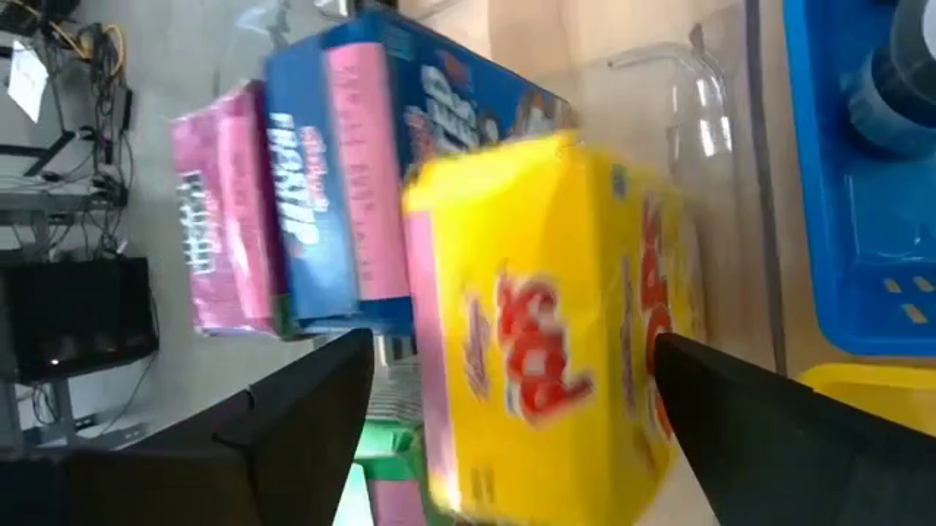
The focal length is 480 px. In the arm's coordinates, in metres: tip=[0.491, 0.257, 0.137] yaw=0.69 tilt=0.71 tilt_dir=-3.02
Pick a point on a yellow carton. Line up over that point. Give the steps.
Yellow carton: pixel (555, 322)
Going straight down, the gripper lands at: (515, 349)
Offset right in the image ≈ 0.022 m
Offset up in the image ≈ 0.010 m
Image right, in the arm's axes = (cos(yaw), sin(yaw)) = (cos(0.69), sin(0.69)) = (0.771, 0.637)
Image up, in the arm's axes = (-sin(yaw), cos(yaw)) = (-0.637, 0.771)
Move = offset right * image right + offset up * image up = 0.022 * (0.771, 0.637) + 0.010 * (-0.637, 0.771) = (0.011, 0.022) m
New position = tip + move = (0.491, 0.257) + (0.011, 0.022) = (0.502, 0.279) m
Length of the move = sqrt(0.011^2 + 0.022^2) = 0.025 m
Already lined up (within 0.02 m)? 0.025 >= 0.02, so no
